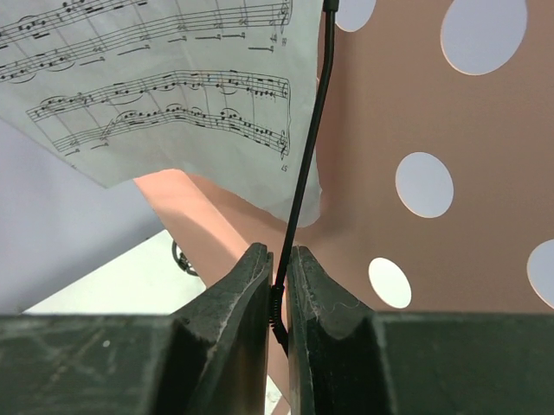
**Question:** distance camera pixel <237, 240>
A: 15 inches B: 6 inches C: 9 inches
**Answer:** C: 9 inches

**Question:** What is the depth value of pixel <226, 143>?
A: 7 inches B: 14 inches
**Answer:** A: 7 inches

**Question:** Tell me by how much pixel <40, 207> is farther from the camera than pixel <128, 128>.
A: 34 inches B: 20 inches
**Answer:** B: 20 inches

